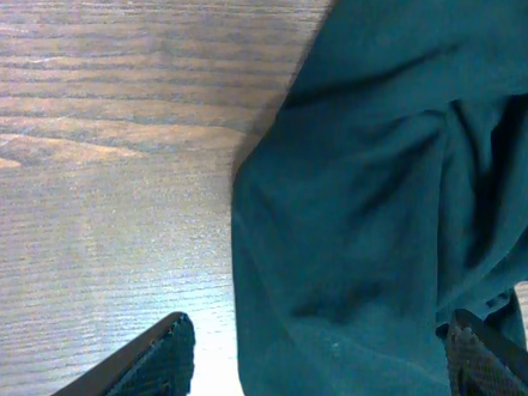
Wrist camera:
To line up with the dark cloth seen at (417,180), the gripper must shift right.
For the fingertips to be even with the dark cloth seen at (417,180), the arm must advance 6 inches.
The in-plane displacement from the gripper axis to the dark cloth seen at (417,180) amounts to 3 inches right and 1 inch down.
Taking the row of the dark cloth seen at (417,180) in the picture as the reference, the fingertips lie below it.
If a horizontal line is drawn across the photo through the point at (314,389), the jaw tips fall above it.
